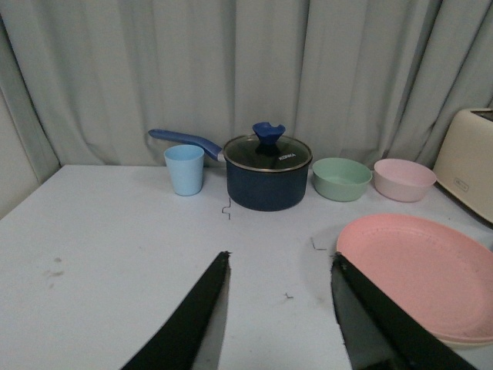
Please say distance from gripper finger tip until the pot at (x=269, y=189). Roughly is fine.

roughly 17 in

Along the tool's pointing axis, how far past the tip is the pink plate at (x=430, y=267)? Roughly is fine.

roughly 10 in

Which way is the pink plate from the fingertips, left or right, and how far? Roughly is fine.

right by 10 in

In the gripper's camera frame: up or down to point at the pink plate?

down

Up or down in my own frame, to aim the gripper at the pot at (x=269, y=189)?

down

